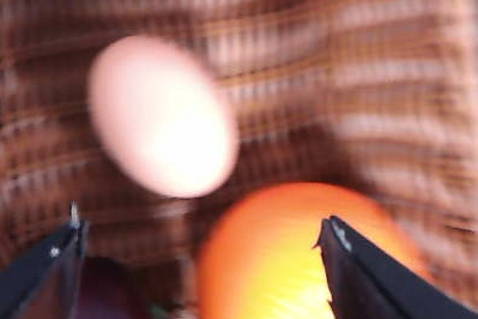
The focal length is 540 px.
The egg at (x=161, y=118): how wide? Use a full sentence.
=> The real-world width of the egg at (x=161, y=118) is close to 4 centimeters.
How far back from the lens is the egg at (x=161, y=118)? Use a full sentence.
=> From where the picture was taken, the egg at (x=161, y=118) is about 17 centimeters away.
